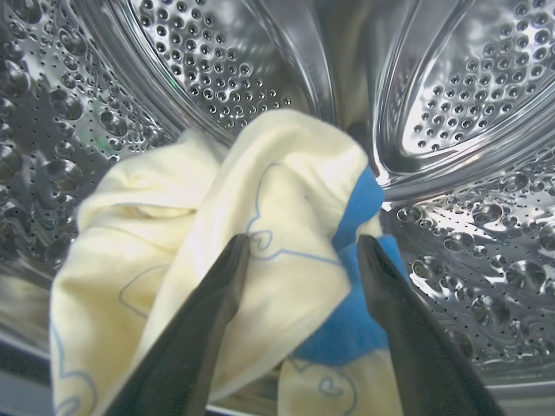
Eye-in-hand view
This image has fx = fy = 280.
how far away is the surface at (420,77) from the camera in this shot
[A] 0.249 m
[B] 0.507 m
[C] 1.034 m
[A] 0.249 m
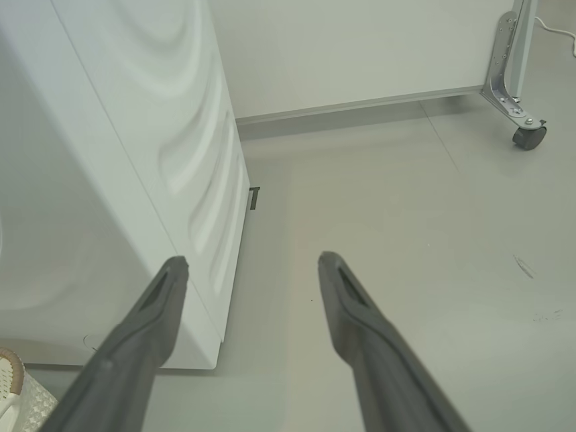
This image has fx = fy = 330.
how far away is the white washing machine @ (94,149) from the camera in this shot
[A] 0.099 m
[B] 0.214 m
[B] 0.214 m
